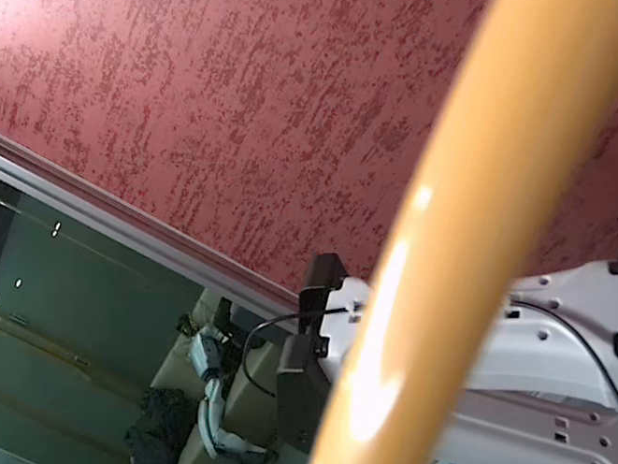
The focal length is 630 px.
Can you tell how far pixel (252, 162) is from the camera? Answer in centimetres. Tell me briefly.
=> Seen from the camera, pixel (252, 162) lies at a depth of 71.9 centimetres.
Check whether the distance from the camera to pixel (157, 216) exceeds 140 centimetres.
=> nope
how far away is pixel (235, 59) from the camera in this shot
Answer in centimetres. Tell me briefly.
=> Measured from the camera, pixel (235, 59) is 65.9 centimetres away.
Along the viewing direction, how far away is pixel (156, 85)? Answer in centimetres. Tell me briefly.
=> The range from the camera to pixel (156, 85) is 68.0 centimetres.
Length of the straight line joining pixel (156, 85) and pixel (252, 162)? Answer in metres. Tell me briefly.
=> As the crow flies, pixel (156, 85) to pixel (252, 162) is 0.132 metres.
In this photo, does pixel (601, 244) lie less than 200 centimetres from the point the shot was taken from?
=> yep
